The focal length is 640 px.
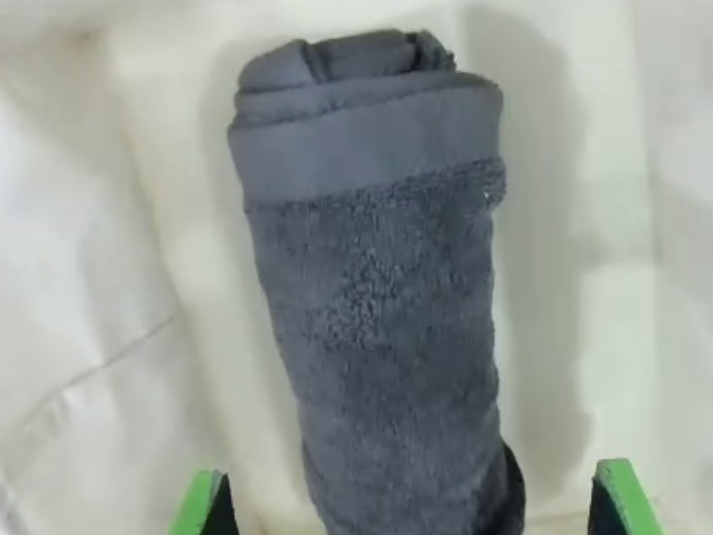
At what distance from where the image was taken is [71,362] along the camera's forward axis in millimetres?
195

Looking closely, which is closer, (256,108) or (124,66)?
(256,108)

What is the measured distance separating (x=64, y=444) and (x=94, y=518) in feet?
0.093

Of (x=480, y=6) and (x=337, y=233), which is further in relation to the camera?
(x=480, y=6)

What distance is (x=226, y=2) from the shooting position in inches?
8.66

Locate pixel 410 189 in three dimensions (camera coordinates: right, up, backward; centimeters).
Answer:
(1.4, 2.0, -16.6)

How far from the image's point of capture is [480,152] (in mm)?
176

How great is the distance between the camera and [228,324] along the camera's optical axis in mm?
261

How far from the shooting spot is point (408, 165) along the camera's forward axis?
0.165 metres

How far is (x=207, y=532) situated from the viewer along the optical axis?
0.115 m

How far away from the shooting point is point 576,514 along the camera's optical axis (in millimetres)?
275

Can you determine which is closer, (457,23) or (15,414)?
(15,414)

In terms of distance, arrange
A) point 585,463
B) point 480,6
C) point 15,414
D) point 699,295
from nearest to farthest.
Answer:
point 15,414 → point 699,295 → point 480,6 → point 585,463

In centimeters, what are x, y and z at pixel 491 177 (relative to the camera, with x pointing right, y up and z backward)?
(3.8, 2.6, -18.0)

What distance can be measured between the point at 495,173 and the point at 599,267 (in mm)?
81

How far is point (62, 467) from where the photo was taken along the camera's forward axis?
0.184 m

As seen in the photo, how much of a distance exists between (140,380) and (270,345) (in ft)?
0.191

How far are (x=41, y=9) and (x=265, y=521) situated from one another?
0.242 m

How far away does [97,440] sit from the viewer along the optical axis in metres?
0.202

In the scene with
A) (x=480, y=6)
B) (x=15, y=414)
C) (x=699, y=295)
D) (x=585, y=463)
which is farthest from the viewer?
(x=585, y=463)

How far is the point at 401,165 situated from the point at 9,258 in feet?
0.386

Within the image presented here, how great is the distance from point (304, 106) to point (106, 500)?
0.146 metres

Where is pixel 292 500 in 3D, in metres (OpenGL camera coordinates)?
(-0.031, -0.109, -0.287)
